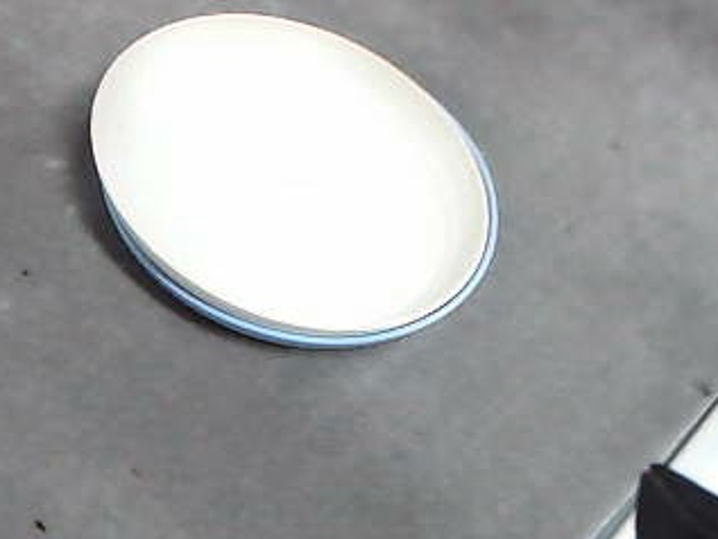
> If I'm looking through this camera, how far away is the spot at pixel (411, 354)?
49.2 centimetres
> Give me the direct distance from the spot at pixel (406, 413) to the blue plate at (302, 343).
5.8 centimetres
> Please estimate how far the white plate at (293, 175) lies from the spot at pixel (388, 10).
17.9 centimetres
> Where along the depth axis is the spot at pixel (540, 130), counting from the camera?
61.5 centimetres
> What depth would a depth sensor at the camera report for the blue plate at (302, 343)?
45.9 centimetres
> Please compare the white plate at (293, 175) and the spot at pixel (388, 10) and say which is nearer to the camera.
the white plate at (293, 175)
